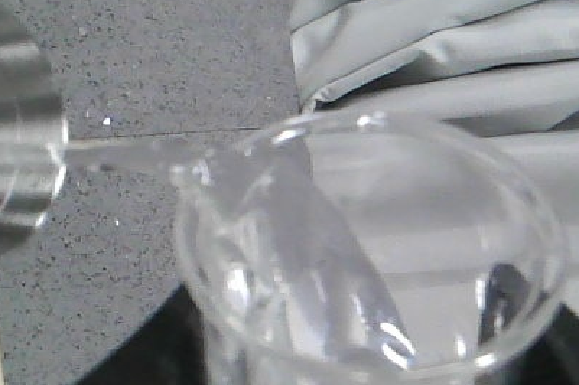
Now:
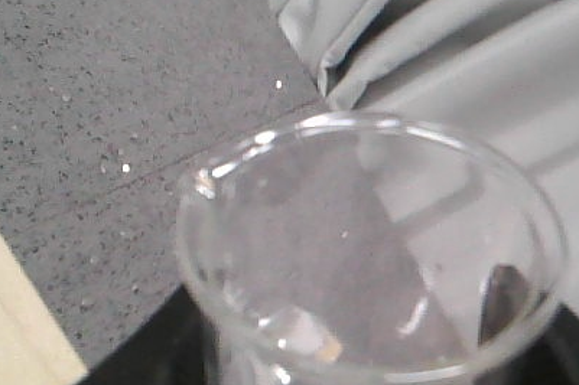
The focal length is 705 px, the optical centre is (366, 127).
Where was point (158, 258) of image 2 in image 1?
[105, 220]
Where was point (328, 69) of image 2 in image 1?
[318, 103]
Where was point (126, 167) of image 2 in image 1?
[107, 121]
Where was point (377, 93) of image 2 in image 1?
hidden
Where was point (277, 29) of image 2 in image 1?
[288, 45]
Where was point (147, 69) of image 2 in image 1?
[164, 34]
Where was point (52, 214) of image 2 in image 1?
hidden
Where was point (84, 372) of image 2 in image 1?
[1, 309]
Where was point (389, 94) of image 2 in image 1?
hidden
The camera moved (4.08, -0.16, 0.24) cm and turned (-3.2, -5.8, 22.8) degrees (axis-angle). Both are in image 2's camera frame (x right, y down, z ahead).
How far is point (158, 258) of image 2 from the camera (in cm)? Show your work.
In image 1: (105, 220)
Lens distortion: small
Without the rotation = (105, 220) rotated by (3.2, 5.8, -22.8) degrees = (230, 256)
Parallax in x = 230 - 158 = 72 px
Pixels from centre = 230 - 366 = -136 px
Depth = (focal length × move right - pixels from centre × move ahead) / parallax = (705 × 4.08 - (-136) × 0.24) / 72 = (2876.4 - (-32.64)) / 72 = 2909.04 / 72 = 40.4 cm
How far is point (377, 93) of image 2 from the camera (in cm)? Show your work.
In image 1: hidden, so can't triangulate
Estimated depth ≈ 59.3 cm
